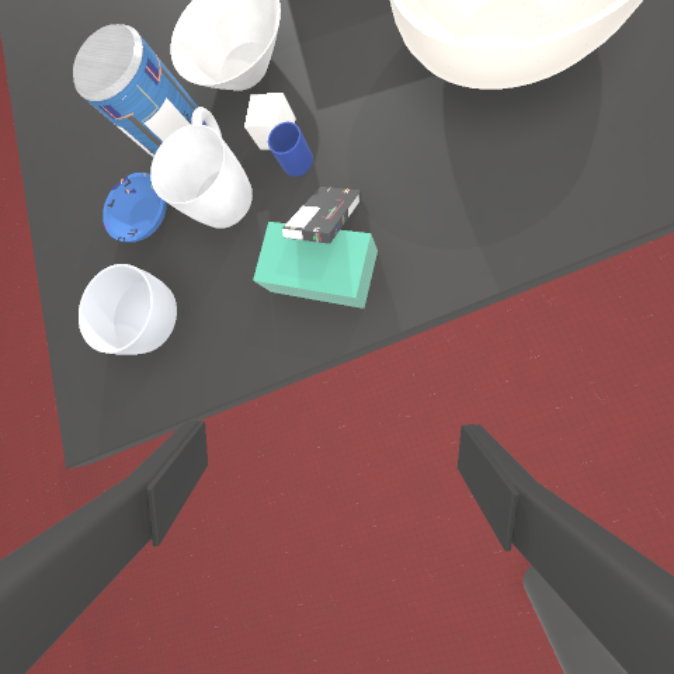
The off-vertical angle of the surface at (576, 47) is 6°.
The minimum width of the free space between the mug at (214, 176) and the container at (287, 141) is 1.3 inches.
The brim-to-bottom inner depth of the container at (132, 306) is 1.5 inches.
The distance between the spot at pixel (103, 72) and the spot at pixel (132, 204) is 5.3 inches.
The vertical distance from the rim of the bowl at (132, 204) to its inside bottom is 0.7 inches.
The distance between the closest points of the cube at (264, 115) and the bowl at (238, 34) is 0.7 inches.
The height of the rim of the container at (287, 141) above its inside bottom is 1.2 inches.
